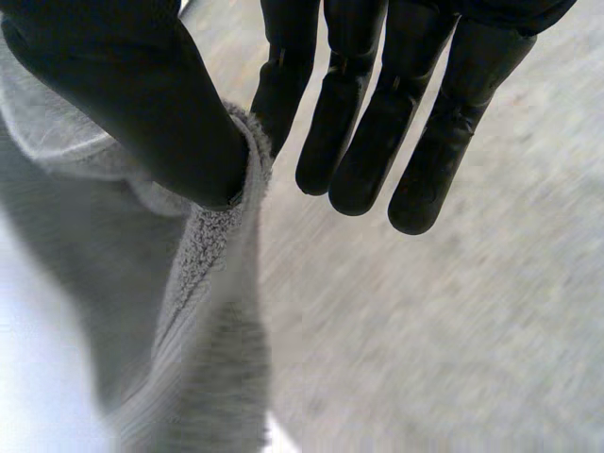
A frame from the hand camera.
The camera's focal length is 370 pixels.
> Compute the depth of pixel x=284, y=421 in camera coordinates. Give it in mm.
592 millimeters.
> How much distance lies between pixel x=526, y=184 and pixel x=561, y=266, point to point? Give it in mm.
117 millimeters.
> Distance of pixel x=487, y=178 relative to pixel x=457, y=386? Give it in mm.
293 millimeters.
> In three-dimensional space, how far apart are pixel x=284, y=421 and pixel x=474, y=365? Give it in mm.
303 millimeters.
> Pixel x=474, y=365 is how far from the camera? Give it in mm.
498 millimeters.
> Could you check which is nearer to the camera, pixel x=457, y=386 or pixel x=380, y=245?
Pixel x=457, y=386.
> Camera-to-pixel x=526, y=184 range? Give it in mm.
509 millimeters.
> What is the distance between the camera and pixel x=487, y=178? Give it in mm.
531 millimeters.
